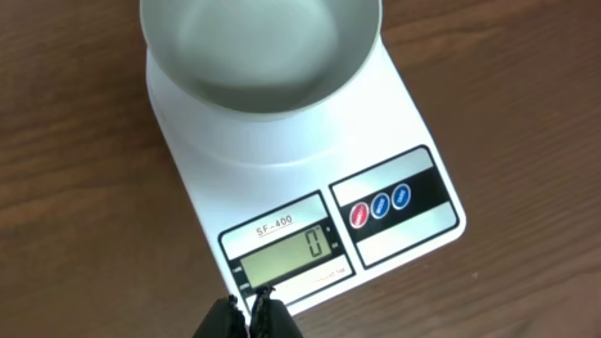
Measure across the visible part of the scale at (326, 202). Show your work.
True size ≈ 15.1 cm
Opposite edges: (190, 197), (411, 100)
Size in the image = √((411 - 190)² + (197 - 100)²) = 241 px
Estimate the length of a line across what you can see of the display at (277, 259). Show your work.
True size ≈ 5.2 cm
Opposite edges: (245, 274), (325, 238)
Size in the image = √((325 - 245)² + (274 - 238)²) = 88 px
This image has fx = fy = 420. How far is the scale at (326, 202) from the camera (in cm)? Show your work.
Depth = focal length · true size / size in the image = 420 · 15.1 / 241 = 26.3 cm
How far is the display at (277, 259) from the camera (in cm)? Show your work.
Depth = focal length · true size / size in the image = 420 · 5.2 / 88 = 24.8 cm
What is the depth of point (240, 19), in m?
0.252
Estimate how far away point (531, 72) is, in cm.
29.3
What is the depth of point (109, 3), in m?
0.296
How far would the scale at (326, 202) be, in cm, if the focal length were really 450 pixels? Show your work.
Depth = focal length · true size / size in the image = 450 · 15.1 / 241 = 28.2 cm
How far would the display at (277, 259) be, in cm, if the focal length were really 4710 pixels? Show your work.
Depth = focal length · true size / size in the image = 4710 · 5.2 / 88 = 278.3 cm
